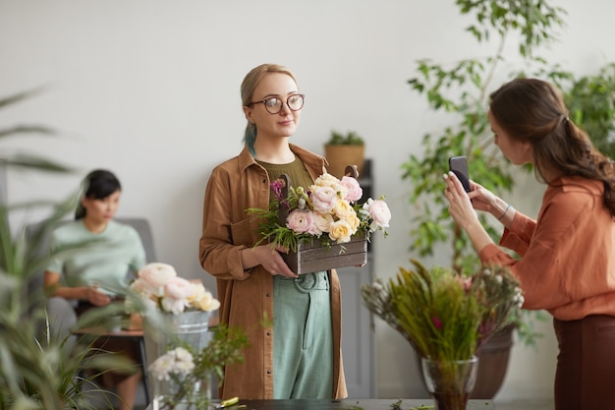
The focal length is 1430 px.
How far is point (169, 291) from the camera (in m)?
3.555
